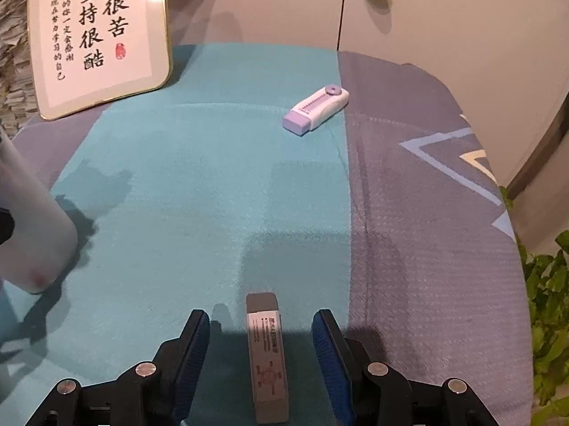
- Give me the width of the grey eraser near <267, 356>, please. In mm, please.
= 16
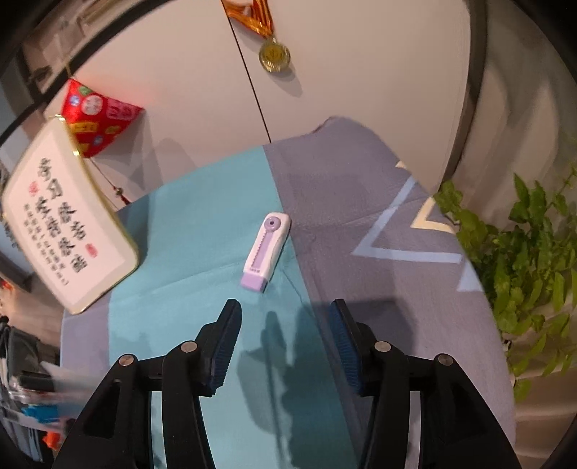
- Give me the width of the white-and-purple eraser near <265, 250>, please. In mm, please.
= 26
